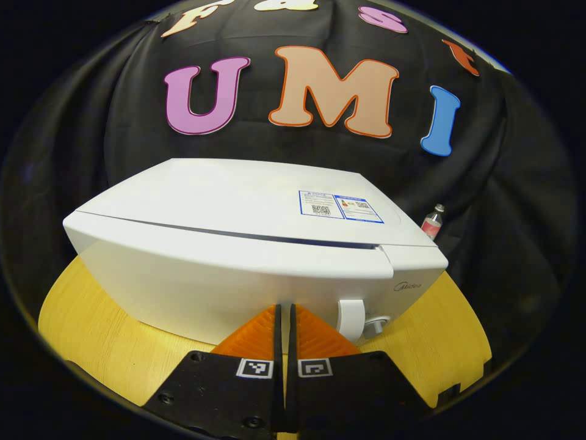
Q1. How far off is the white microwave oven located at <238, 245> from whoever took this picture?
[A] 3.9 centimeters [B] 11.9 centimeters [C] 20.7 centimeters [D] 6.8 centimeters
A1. B

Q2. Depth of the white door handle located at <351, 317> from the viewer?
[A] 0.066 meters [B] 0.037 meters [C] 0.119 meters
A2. C

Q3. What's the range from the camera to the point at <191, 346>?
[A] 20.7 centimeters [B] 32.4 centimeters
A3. A

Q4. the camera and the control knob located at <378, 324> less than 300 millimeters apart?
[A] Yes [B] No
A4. A

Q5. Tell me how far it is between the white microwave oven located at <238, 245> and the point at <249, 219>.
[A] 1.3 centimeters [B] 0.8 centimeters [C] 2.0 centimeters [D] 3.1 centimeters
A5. D

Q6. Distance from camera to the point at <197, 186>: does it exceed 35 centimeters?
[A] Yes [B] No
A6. B

